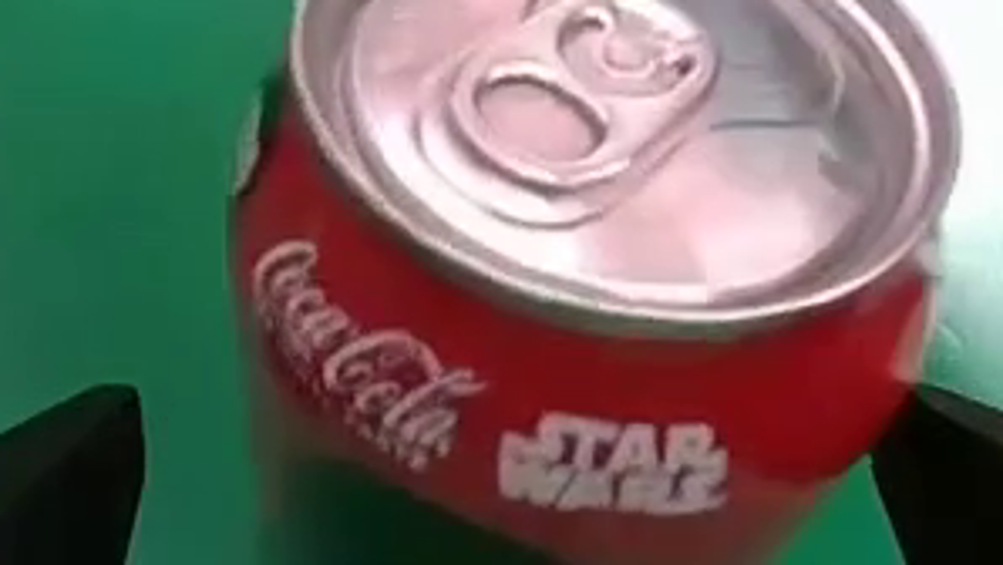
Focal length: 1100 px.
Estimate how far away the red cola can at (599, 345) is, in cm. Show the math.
Real size ≈ 5.4 cm
Edge pixels: (241, 286), (902, 396)
Size in the image = √((902 − 241)² + (396 − 286)²) = 670 px
Distance from the camera = focal length × real size / size in the image = 1100 × 5.4 / 670 = 8.9 cm
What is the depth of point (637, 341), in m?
0.078
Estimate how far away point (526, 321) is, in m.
0.078
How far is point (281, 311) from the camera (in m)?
0.088
